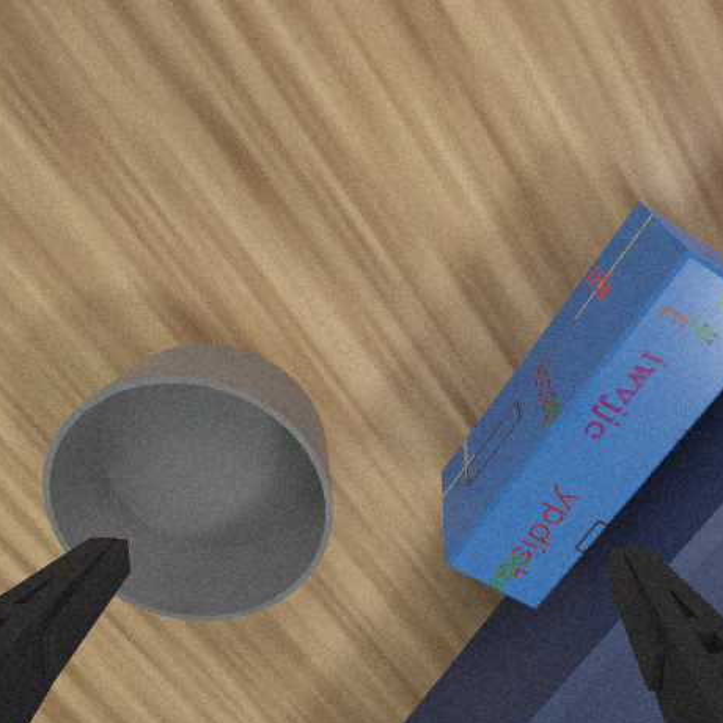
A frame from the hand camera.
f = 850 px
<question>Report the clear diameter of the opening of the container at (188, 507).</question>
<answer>0.053 meters</answer>
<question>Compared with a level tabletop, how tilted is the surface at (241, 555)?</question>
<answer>81°</answer>
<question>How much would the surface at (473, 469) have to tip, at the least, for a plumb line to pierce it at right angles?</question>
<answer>90°</answer>
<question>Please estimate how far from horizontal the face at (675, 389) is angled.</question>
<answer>0°</answer>
